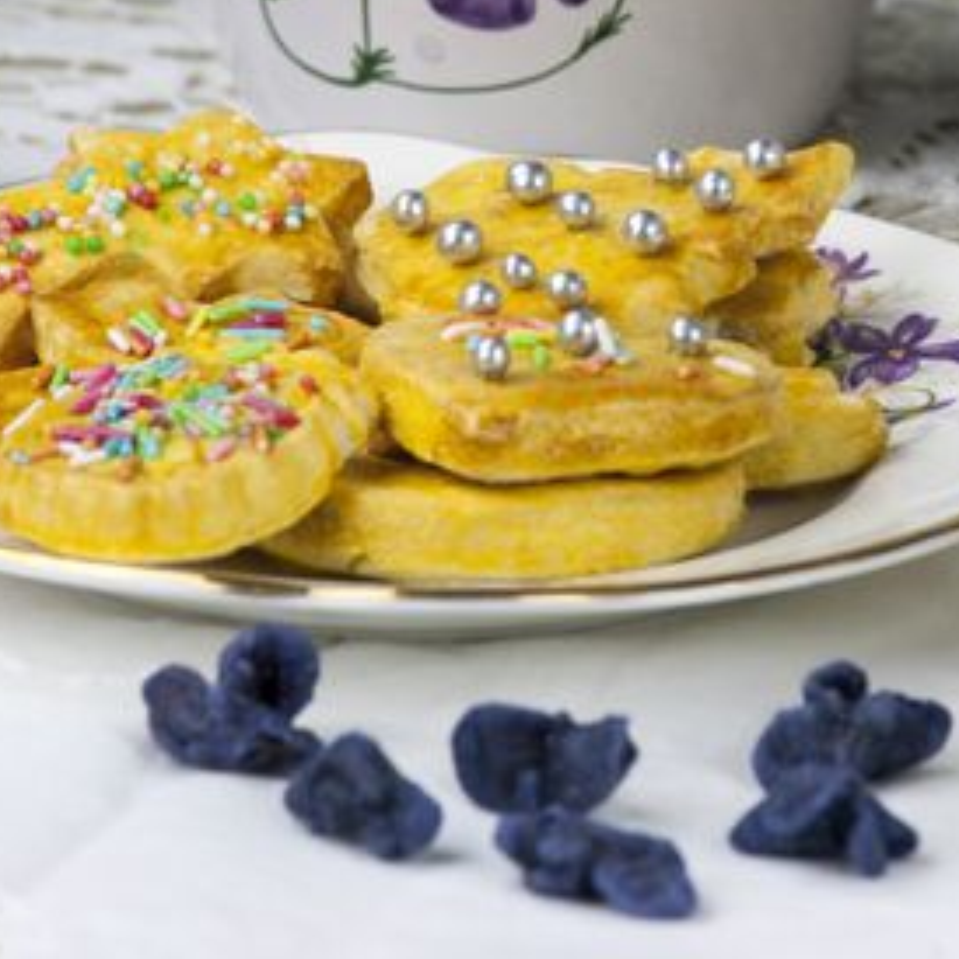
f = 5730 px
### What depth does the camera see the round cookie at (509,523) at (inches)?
26.4 inches from the camera.

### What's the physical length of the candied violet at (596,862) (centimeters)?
About 2.3 centimeters, I think.

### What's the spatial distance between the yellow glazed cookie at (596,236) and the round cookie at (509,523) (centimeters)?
Best guess: 7.2 centimeters.

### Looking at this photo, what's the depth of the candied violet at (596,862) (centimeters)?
I'd say 62.6 centimeters.

